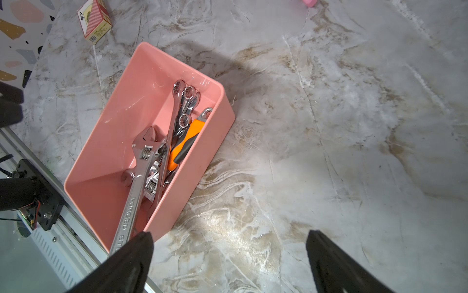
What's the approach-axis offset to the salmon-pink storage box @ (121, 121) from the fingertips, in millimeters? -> About 184 millimeters.
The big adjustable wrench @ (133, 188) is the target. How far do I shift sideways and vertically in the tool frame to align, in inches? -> Left 5.6 inches, down 2.7 inches.
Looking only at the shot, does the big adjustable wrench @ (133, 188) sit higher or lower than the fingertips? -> Higher.
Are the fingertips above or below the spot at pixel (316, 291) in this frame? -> Above.
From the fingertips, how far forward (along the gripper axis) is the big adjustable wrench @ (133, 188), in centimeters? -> About 12.3 centimeters.
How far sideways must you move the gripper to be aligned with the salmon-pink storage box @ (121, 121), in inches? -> Left 6.9 inches.
